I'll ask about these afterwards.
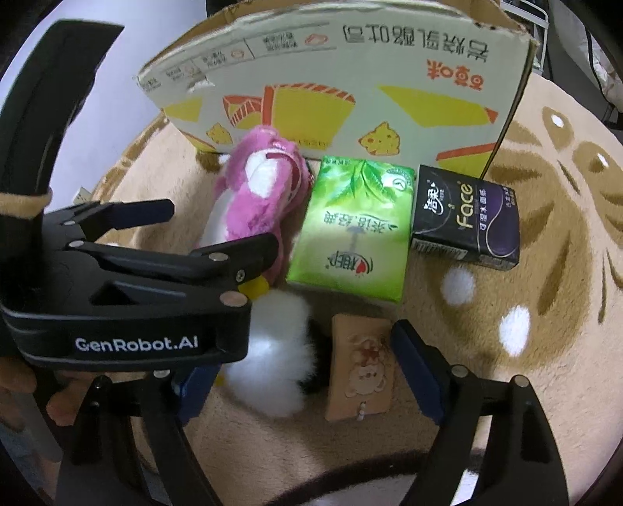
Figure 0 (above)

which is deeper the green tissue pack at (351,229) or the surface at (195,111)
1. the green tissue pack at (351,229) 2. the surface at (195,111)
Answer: 2. the surface at (195,111)
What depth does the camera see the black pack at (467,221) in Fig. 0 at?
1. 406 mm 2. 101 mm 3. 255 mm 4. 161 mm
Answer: 2. 101 mm
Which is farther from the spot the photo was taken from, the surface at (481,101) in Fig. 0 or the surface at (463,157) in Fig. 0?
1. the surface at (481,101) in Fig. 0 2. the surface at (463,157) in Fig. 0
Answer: 2. the surface at (463,157) in Fig. 0
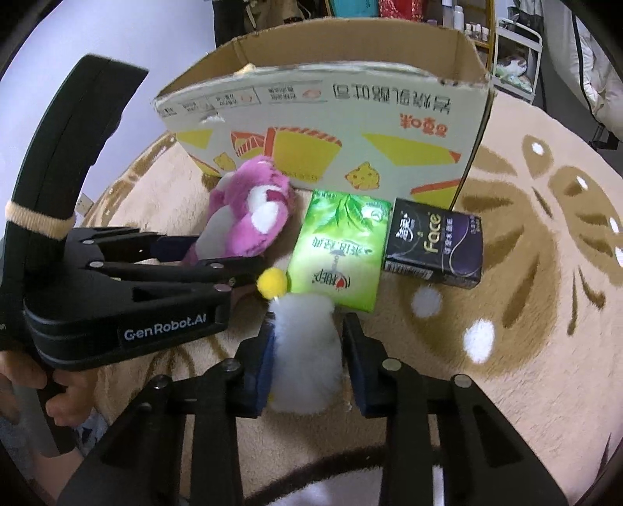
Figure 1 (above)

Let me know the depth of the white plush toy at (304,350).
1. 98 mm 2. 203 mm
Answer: 1. 98 mm
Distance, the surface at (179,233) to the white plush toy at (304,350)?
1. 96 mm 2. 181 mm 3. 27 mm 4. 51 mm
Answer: 2. 181 mm
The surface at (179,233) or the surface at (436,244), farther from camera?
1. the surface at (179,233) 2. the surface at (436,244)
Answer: 1. the surface at (179,233)
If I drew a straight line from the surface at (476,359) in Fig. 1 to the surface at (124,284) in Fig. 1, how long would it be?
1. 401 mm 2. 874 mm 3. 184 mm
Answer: 3. 184 mm
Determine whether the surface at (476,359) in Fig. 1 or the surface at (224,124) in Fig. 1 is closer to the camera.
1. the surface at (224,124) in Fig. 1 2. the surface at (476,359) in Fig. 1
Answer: 2. the surface at (476,359) in Fig. 1
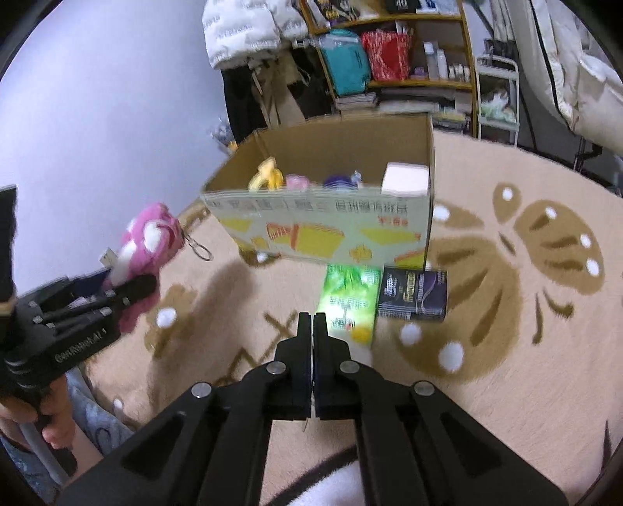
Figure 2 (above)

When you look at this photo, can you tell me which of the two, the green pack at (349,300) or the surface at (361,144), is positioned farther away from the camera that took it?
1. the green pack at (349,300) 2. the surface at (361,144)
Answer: 2. the surface at (361,144)
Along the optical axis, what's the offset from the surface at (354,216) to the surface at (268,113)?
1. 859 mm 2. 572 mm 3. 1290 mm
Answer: 1. 859 mm
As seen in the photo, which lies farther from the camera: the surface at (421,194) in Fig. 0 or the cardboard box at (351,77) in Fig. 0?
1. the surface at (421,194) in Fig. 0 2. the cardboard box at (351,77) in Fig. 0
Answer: 1. the surface at (421,194) in Fig. 0
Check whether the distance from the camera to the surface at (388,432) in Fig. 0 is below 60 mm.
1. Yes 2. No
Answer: 2. No
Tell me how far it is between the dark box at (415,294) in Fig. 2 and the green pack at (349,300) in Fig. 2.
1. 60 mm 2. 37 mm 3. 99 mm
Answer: 1. 60 mm
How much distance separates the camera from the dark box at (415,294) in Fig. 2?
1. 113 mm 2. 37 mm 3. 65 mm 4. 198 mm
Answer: 4. 198 mm
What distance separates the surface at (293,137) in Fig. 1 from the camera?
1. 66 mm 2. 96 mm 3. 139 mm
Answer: 3. 139 mm
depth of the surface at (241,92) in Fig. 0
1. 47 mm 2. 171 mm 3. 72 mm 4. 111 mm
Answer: 4. 111 mm
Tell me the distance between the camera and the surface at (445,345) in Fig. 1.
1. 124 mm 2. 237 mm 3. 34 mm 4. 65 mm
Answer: 1. 124 mm
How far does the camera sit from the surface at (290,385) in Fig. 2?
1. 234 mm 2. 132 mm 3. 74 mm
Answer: 3. 74 mm
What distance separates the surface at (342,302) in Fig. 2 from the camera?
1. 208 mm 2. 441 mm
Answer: 1. 208 mm
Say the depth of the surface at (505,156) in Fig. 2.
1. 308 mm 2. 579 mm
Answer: 1. 308 mm
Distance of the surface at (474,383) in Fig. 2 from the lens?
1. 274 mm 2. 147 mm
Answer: 2. 147 mm
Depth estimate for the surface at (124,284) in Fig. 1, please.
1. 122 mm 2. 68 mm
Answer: 2. 68 mm
